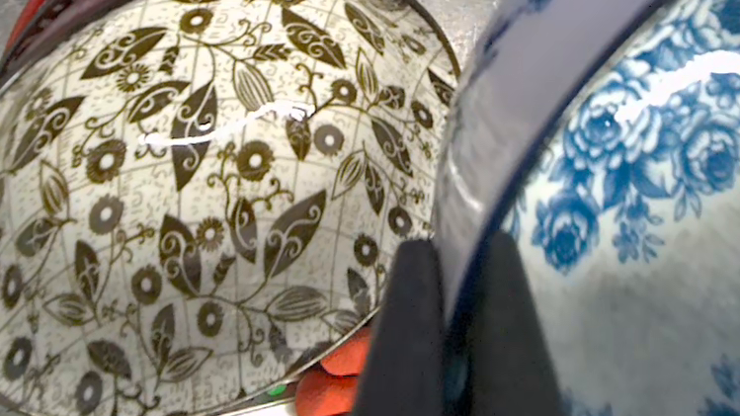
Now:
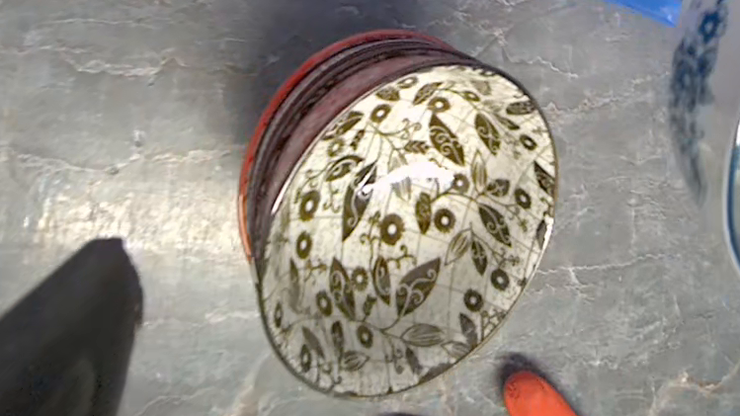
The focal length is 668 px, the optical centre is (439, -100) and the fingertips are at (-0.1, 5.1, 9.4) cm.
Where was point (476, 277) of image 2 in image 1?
[371, 217]
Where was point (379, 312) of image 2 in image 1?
[238, 275]
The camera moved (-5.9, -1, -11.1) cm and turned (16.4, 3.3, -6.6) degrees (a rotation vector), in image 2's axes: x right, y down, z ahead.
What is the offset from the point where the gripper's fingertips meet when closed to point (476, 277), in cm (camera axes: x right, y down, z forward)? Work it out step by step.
In image 1: (371, 217)
Lens distortion: small
Corrected for the turn = (371, 217) rotated by (-16.4, -3.3, 6.6) degrees = (256, 486)
Shift in x = 256 - 476 = -220 px
Pixels from centre = 256 - 439 = -183 px
Depth = (focal length × move right - pixels from centre × move ahead) / shift = (668 × (-5.9) - (-183) × (-11.1)) / (-220) = (-3941.2 - 2031.3) / (-220) = -5972.5 / (-220) = 27.1 cm
Right of the camera ≈ 1.5 cm
Down from the camera ≈ 14.3 cm
From the fingertips = (right, down, depth) - fingertips = (1.5, 14.3, 27.1) - (-0.1, 5.1, 9.4) = (1.6, 9.2, 17.7) cm
Between the fingers? no
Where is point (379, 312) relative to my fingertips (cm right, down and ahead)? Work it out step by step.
In image 1: (238, 275)
Lens distortion: small
Corrected for the turn = (238, 275) rotated by (-16.4, -3.3, 6.6) degrees = (73, 560)
Shift in x = 73 - 379 = -306 px
Pixels from centre = 73 - 439 = -366 px
Depth = (focal length × move right - pixels from centre × move ahead) / shift = (668 × (-5.9) - (-366) × (-11.1)) / (-306) = (-3941.2 - 4062.6) / (-306) = -8003.8 / (-306) = 26.2 cm
Right of the camera ≈ -2.4 cm
Down from the camera ≈ 15.2 cm
From the fingertips = (right, down, depth) - fingertips = (-2.4, 15.2, 26.2) - (-0.1, 5.1, 9.4) = (-2.3, 10.1, 16.8) cm
Between the fingers? no
